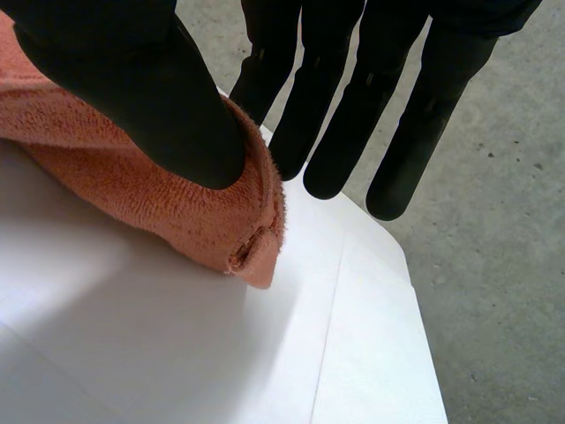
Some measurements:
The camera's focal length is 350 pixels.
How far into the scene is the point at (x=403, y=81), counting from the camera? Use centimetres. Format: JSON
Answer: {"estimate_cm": 56.4}
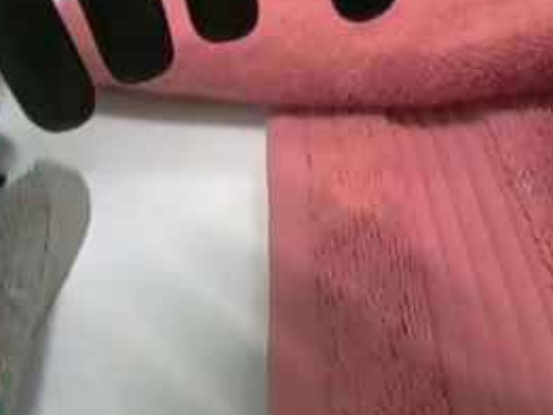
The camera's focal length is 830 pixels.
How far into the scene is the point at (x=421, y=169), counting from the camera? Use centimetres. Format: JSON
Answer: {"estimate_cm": 25.1}
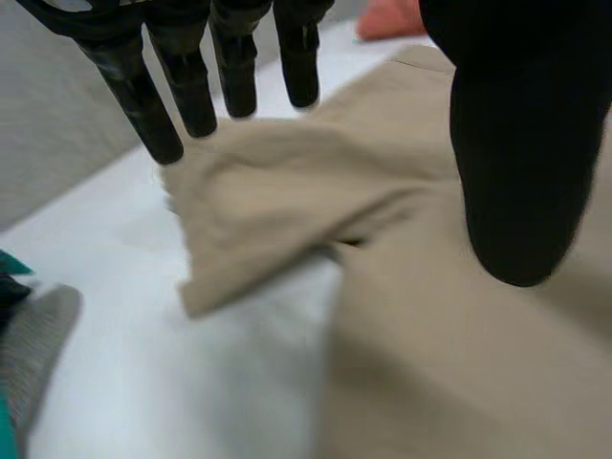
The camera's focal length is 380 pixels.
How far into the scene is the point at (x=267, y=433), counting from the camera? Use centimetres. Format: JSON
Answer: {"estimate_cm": 18.4}
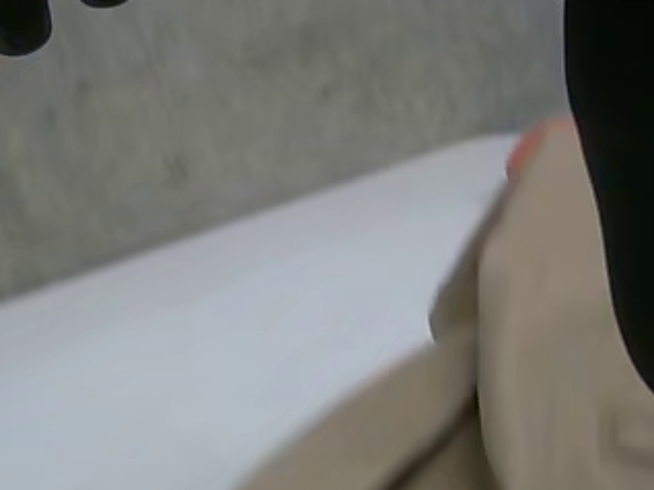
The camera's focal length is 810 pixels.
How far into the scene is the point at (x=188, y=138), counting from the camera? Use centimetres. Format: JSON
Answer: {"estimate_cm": 81.0}
